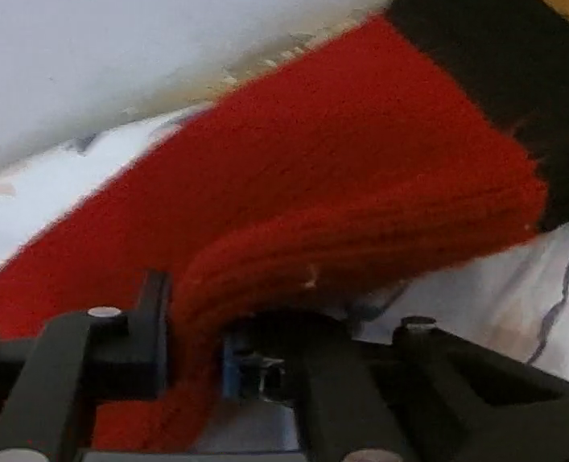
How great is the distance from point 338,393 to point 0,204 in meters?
0.205

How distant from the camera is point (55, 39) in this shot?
0.209 meters

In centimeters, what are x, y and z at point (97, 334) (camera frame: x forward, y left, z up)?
(9.3, 2.9, -1.7)

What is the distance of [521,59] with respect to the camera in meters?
0.138

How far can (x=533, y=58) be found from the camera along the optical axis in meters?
0.136

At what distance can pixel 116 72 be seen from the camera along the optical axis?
225mm

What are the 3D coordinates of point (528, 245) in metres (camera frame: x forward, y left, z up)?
(0.121, -0.052, -0.004)

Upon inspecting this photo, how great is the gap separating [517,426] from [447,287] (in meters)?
0.062

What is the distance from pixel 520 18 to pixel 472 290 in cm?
7.3

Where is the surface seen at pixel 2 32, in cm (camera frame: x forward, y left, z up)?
(20.4, 10.8, 7.5)

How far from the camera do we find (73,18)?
0.200m

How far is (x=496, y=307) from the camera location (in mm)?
121

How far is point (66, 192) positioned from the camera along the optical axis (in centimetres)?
21.6

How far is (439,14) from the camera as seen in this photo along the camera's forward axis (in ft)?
0.540

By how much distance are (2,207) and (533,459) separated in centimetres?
22.8

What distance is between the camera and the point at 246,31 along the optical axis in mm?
206

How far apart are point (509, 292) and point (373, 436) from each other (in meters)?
0.065
